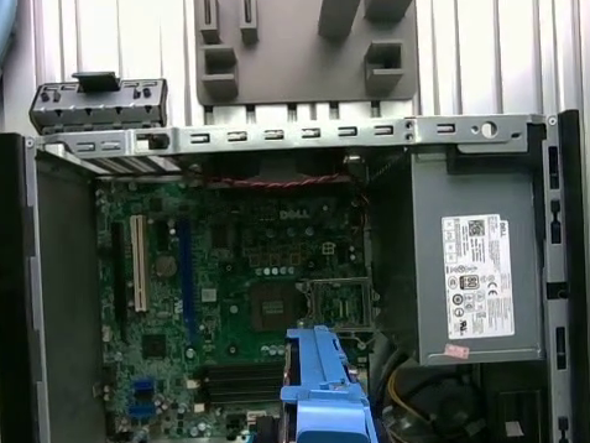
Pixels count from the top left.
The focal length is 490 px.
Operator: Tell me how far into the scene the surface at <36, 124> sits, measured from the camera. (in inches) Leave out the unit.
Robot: 13.2
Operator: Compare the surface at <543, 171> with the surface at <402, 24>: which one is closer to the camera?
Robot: surface at <543, 171>
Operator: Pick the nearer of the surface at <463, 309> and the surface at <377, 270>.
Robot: surface at <463, 309>
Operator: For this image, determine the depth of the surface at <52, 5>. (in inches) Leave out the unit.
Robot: 18.6
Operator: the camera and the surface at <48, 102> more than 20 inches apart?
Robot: no
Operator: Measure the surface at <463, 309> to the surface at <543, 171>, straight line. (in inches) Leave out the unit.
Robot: 3.9
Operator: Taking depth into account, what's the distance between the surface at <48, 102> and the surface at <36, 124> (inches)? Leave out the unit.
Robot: 0.7
